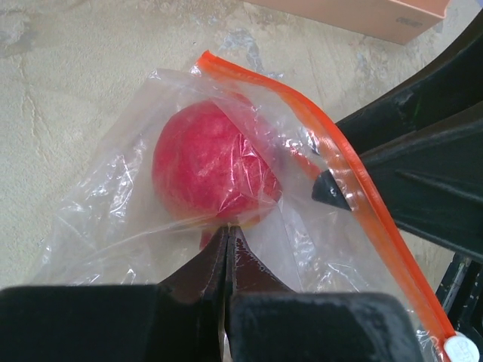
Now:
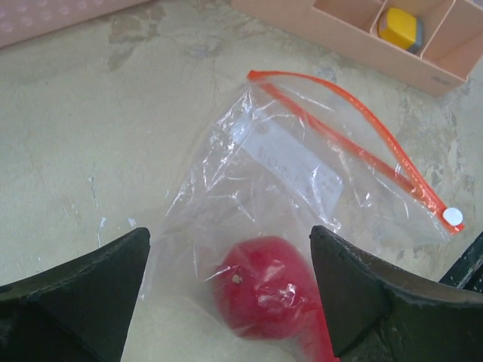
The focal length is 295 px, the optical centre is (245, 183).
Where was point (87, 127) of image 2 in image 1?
out of view
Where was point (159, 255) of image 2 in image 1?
out of view
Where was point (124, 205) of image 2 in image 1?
out of view
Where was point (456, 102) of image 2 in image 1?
[428, 45]
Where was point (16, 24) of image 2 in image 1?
out of view
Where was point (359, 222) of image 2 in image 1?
[319, 266]
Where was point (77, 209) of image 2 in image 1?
out of view
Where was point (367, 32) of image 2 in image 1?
out of view
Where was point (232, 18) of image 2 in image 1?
out of view
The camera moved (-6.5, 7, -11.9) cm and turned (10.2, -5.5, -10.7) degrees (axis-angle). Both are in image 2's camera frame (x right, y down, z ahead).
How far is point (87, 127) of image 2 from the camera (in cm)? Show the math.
Match in image 1: out of view, so can't triangulate
Depth ≈ 24.6 cm
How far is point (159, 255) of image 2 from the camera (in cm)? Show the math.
Match in image 1: out of view, so can't triangulate
Depth ≈ 24.2 cm
